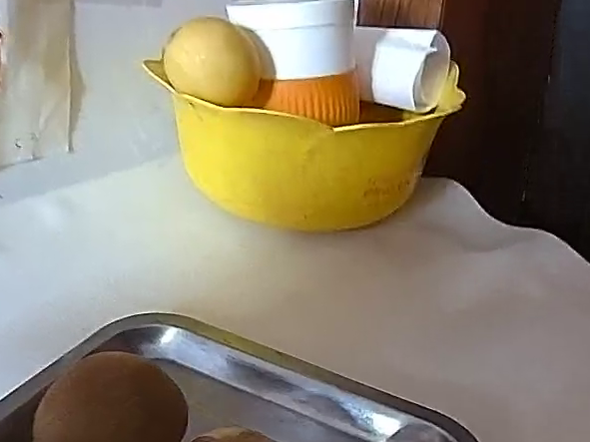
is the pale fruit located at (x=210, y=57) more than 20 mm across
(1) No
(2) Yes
2
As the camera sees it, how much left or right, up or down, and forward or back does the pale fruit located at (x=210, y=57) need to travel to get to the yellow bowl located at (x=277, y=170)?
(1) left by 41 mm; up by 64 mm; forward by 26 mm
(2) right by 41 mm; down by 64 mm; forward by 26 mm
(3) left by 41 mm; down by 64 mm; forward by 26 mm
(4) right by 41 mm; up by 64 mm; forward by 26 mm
2
